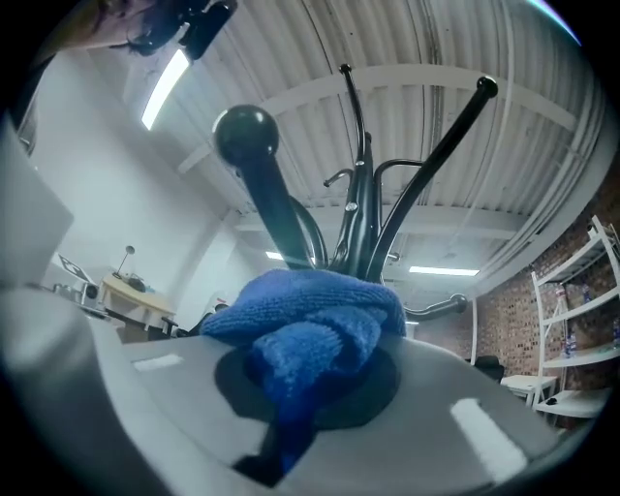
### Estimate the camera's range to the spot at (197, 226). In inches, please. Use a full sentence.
Relative to the camera, the spot at (197, 226) sits at a depth of 97.2 in.

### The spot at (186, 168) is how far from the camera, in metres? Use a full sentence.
The distance between the lens and the spot at (186, 168) is 1.809 m.

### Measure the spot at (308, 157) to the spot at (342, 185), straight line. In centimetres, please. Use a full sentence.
The distance from the spot at (308, 157) to the spot at (342, 185) is 57.9 cm.

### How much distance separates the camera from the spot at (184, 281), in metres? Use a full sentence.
The estimated depth of the spot at (184, 281) from the camera is 2.295 m.

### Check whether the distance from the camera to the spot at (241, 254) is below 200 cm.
Nope.

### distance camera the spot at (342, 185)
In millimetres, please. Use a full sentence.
Relative to the camera, the spot at (342, 185) sits at a depth of 1880 mm.

